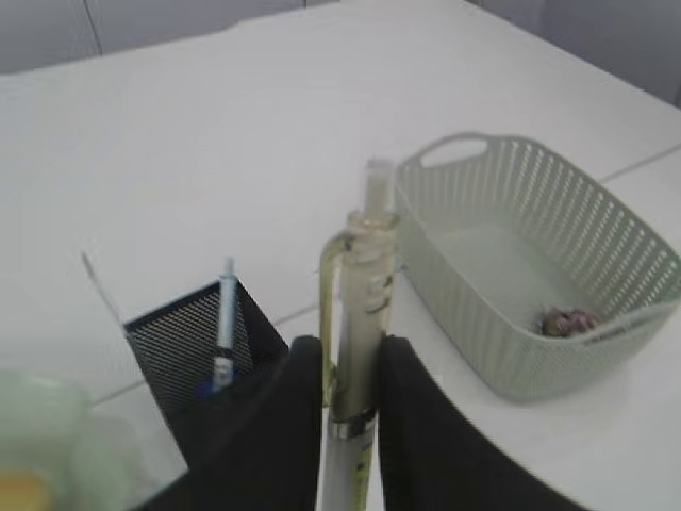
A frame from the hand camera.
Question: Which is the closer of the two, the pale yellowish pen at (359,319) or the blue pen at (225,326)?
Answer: the pale yellowish pen

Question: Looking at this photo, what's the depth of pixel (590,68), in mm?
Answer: 745mm

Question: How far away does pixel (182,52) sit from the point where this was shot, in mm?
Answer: 788mm

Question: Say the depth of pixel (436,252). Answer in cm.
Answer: 36.6cm

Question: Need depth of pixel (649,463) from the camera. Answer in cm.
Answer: 34.8cm

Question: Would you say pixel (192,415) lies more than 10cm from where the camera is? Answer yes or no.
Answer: yes

